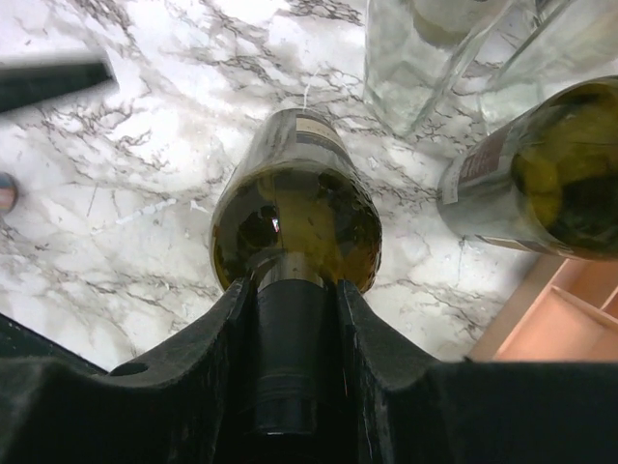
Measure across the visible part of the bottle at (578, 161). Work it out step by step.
Actual size ≈ 6.9 cm
Edges: (578, 84), (578, 257)
Size in the image = 257 − 84 = 173 px
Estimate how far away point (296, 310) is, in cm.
11.2
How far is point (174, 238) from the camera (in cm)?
37.6
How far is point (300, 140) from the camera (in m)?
0.196
